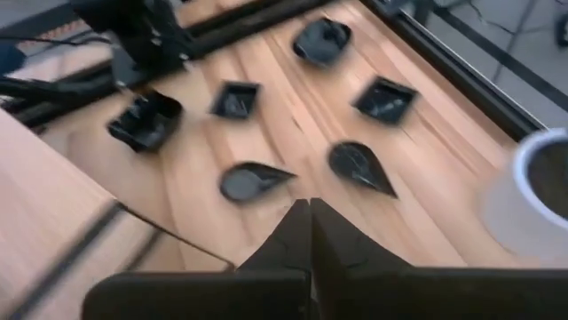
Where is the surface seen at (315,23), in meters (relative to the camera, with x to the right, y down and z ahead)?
(0.051, -0.212, 0.438)

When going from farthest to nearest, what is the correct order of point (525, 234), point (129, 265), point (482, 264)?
point (482, 264)
point (525, 234)
point (129, 265)

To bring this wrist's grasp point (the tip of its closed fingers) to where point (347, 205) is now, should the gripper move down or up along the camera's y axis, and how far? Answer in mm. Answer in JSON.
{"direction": "down", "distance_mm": 28}

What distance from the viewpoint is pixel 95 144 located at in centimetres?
41.9

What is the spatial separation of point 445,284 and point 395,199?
0.292 meters

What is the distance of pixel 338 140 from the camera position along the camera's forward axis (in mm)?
354

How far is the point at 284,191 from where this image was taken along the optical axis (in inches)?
13.07

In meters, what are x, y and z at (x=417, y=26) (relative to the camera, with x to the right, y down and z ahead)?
(0.196, -0.197, 0.413)

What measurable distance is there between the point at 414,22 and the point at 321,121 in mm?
211

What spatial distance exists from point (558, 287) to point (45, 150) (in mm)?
288

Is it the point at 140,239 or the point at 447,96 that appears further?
the point at 447,96

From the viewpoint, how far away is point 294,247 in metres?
0.067

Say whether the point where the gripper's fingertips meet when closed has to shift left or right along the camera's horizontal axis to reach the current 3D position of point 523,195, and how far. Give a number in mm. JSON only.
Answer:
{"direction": "right", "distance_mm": 174}

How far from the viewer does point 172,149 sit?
39.0cm

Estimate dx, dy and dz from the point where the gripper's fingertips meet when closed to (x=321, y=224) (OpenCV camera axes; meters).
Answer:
(0.001, -0.001, -0.027)

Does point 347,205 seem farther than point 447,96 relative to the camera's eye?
No

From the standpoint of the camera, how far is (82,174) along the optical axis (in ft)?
0.687

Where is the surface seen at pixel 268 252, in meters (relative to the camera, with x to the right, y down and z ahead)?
(-0.003, 0.020, 0.065)

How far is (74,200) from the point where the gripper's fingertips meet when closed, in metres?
0.179

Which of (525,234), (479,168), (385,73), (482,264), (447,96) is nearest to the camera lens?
(525,234)

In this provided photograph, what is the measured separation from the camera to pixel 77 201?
197mm

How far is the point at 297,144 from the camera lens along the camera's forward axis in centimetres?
36.2

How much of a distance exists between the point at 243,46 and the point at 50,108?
324mm

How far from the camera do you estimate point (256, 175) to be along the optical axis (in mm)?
332

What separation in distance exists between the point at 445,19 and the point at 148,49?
1877mm

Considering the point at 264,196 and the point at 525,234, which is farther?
the point at 264,196

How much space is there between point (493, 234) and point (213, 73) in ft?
1.368
